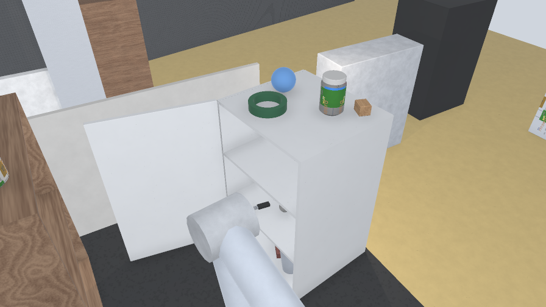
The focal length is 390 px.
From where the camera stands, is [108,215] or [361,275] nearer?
[361,275]

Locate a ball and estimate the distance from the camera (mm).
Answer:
(283,79), 1068 mm

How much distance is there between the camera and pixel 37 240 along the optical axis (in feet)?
2.10

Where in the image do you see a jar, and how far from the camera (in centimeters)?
(333, 92), 96.8 centimeters

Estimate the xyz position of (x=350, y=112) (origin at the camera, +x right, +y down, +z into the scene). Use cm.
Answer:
(20.4, -10.6, 102.6)

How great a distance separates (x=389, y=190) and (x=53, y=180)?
2.05 m

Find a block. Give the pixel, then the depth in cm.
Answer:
(362, 107), 99.5 cm

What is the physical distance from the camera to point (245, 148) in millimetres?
1200

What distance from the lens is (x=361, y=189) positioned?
3.616ft

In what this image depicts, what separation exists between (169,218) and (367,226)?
25.03 inches

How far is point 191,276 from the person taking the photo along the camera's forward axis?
1259mm

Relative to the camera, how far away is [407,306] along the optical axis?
3.850ft

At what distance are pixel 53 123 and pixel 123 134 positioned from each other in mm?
490

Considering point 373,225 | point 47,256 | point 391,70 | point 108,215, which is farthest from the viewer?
point 391,70

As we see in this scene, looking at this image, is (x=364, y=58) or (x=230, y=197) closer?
(x=230, y=197)

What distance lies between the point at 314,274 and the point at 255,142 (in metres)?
0.44

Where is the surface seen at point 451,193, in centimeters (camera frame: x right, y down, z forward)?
(117.8, 26.4, 258.5)

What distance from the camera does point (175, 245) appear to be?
1.34 m

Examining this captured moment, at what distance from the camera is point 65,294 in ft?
2.39

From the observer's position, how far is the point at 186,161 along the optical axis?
115.8 centimetres
